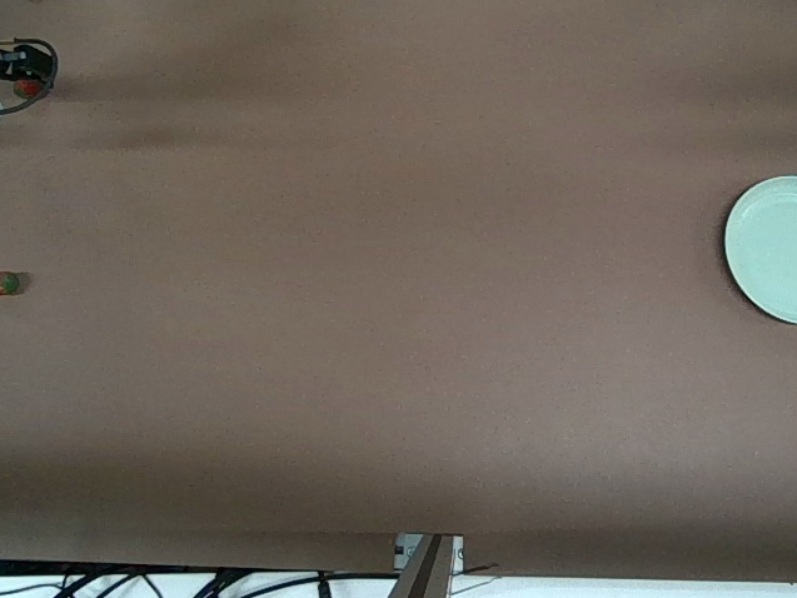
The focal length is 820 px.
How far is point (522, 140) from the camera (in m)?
1.128
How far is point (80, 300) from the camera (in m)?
1.053
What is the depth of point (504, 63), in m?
1.166
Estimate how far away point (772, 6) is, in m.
1.192
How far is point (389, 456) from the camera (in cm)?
99.6
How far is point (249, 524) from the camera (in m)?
0.969
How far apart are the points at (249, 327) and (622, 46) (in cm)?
64.4
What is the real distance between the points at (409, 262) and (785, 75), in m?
0.594
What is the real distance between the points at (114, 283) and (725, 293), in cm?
79.5
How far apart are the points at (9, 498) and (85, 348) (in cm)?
19.0
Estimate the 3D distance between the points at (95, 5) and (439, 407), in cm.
76.4
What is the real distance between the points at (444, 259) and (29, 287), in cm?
54.2
